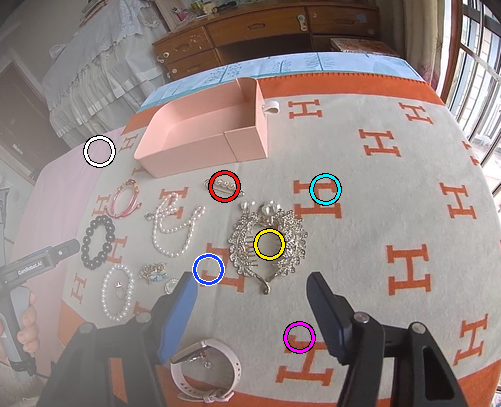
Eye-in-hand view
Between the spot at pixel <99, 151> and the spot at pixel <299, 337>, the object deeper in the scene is the spot at pixel <99, 151>.
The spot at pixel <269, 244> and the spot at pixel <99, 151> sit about 87.2 centimeters from each other.
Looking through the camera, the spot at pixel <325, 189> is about 20.3 centimeters away.
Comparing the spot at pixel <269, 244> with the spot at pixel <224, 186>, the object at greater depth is the spot at pixel <224, 186>.
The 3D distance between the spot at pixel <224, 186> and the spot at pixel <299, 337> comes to 17.1 centimeters.
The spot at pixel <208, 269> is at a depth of 19.5 centimeters.
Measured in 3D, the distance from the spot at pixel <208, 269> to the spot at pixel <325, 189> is 14.0 centimeters.
